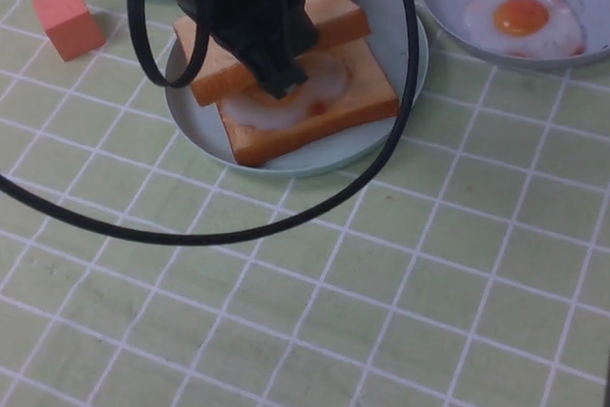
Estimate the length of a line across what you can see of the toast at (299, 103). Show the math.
Physical size ~ 11.3 cm
Opposite edges: (226, 131), (383, 73)
Apparent size = sqrt((383 - 226)**2 + (131 - 73)**2) = 167 px
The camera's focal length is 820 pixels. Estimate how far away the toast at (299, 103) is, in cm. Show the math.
Distance = focal length * physical size / apparent size = 820 * 11.3 / 167 = 55.5 cm
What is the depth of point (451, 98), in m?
0.562
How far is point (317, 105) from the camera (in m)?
0.545
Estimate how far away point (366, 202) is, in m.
0.526
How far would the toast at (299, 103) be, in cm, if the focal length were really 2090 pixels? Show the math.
Distance = focal length * physical size / apparent size = 2090 * 11.3 / 167 = 141.4 cm
